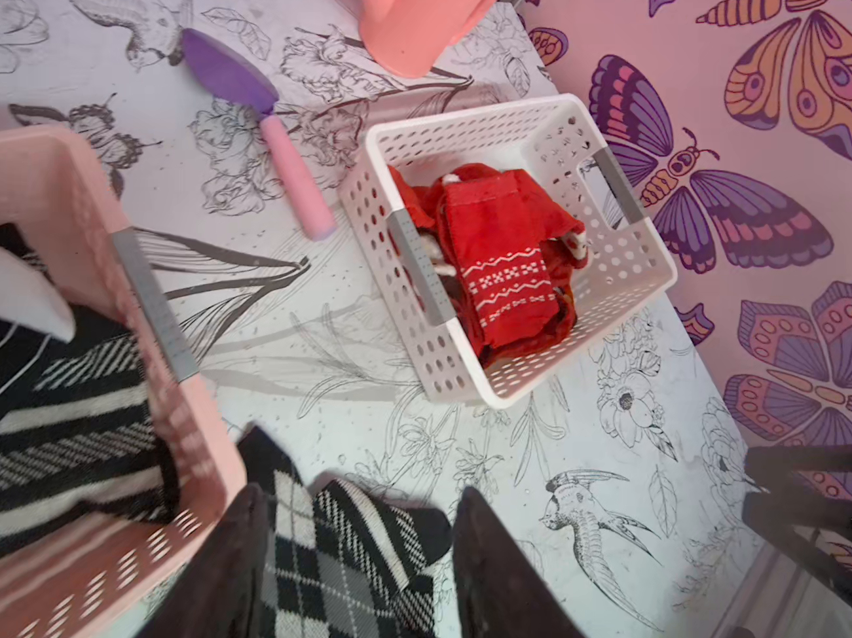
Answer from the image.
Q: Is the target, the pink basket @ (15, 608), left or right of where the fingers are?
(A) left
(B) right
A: (A) left
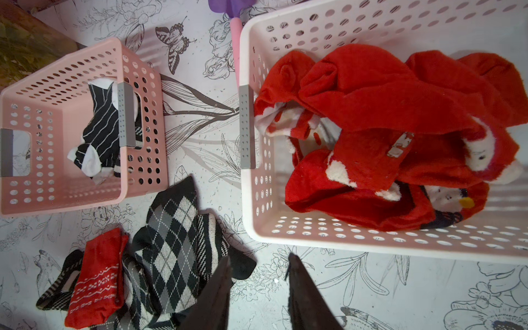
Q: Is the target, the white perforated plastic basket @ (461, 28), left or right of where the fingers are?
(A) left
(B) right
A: (B) right
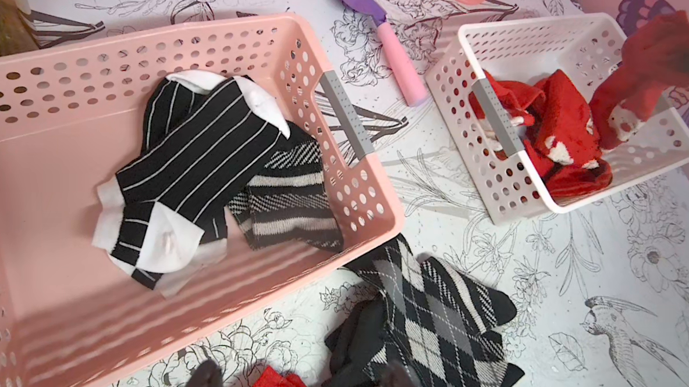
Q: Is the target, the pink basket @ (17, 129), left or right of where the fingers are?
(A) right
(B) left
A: (B) left
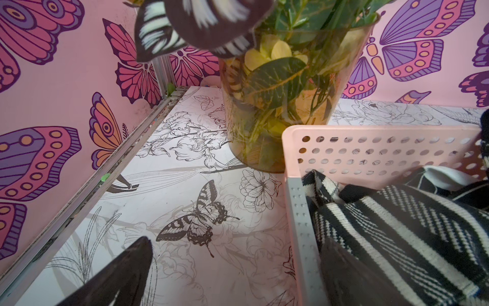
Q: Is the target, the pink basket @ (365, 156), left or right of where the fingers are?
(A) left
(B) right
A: (B) right
